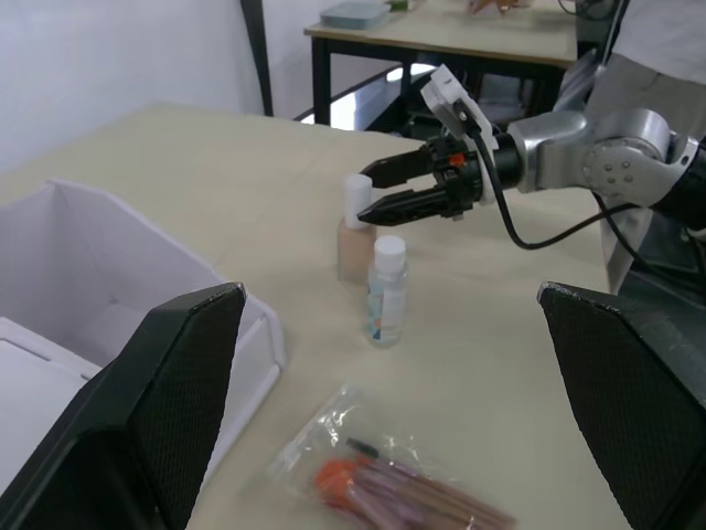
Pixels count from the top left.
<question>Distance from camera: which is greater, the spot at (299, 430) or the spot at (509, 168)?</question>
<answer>That would be the spot at (509, 168).</answer>
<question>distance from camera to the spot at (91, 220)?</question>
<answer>It's roughly 332 millimetres from the lens.</answer>
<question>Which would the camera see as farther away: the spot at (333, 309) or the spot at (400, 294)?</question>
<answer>Farther: the spot at (333, 309)</answer>
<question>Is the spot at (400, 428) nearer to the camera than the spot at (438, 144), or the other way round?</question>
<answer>That's the spot at (400, 428).</answer>
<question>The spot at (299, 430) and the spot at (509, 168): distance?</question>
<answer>About 274 millimetres apart.</answer>
